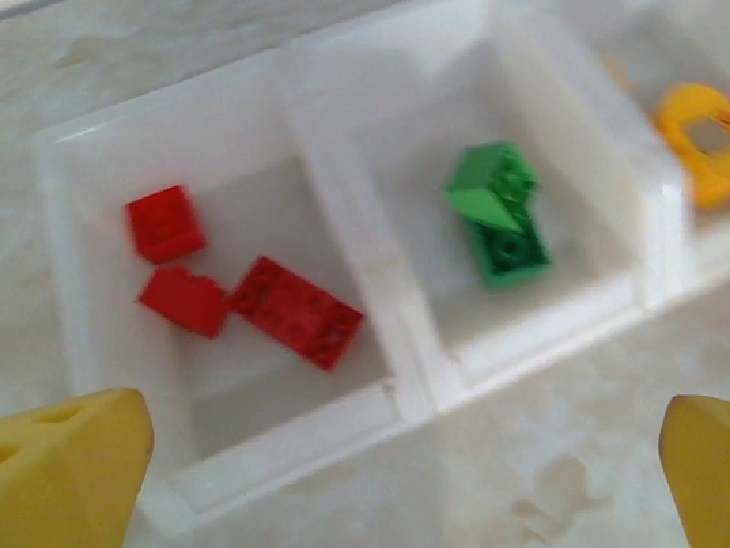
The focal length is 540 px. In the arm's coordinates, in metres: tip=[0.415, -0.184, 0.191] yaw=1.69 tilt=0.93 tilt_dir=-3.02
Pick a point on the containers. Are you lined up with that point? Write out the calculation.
Containers: pixel (423, 385)
Going straight down, the gripper lands at: (403, 469)
Error right in the picture ≈ 0.008 m
Error up in the picture ≈ 0.029 m
Picture right, in the arm's axes = (cos(yaw), sin(yaw)) = (cos(1.69), sin(1.69)) = (-0.119, 0.993)
Picture up, in the arm's axes = (-sin(yaw), cos(yaw)) = (-0.993, -0.119)
Move = error right * picture right + error up * picture up = 0.008 * (-0.119, 0.993) + 0.029 * (-0.993, -0.119) = (-0.030, 0.004) m
Target = tip + move = (0.415, -0.184) + (-0.030, 0.004) = (0.385, -0.180) m
Length of the move = sqrt((-0.030)^2 + 0.004^2) = 0.030 m
Lined up (within 0.02 m)? 0.030 >= 0.02, so no
